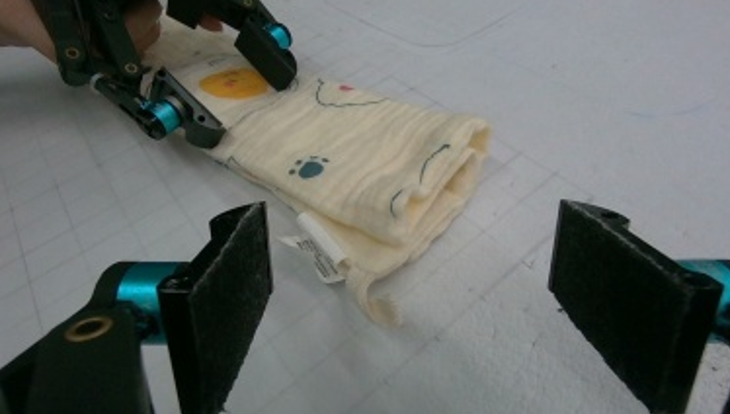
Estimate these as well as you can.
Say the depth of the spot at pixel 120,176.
approx. 22.9 centimeters
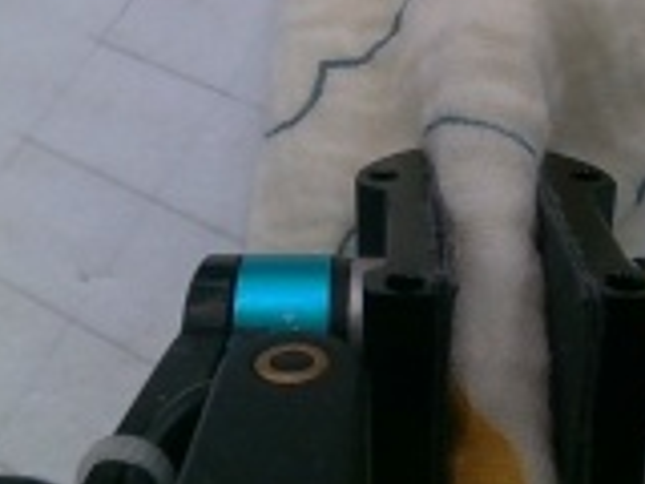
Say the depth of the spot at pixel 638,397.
approx. 7.1 centimeters
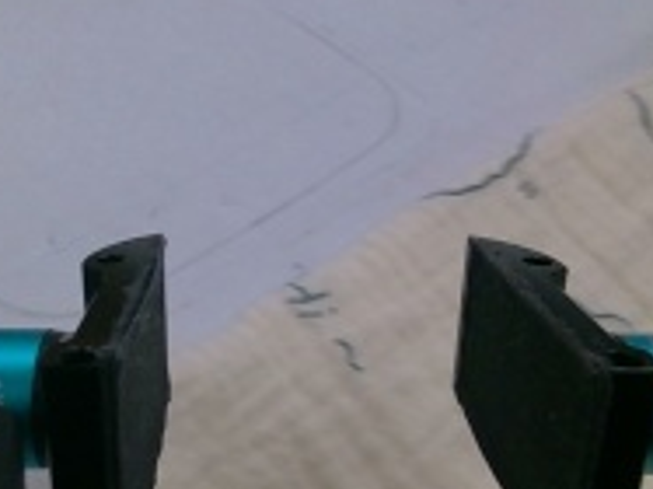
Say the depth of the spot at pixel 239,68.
approx. 25.3 centimeters
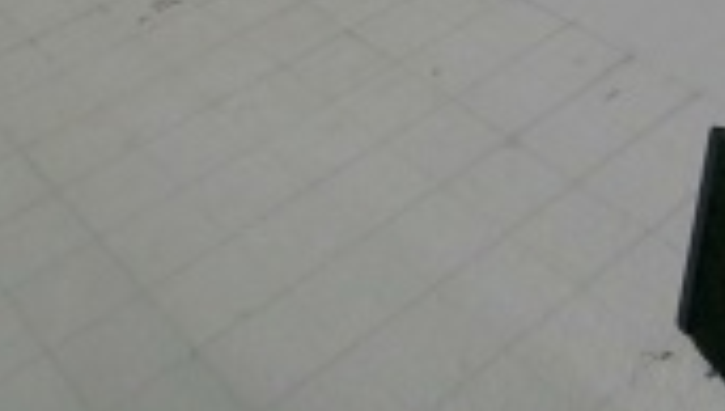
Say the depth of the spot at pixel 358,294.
approx. 19.9 centimeters
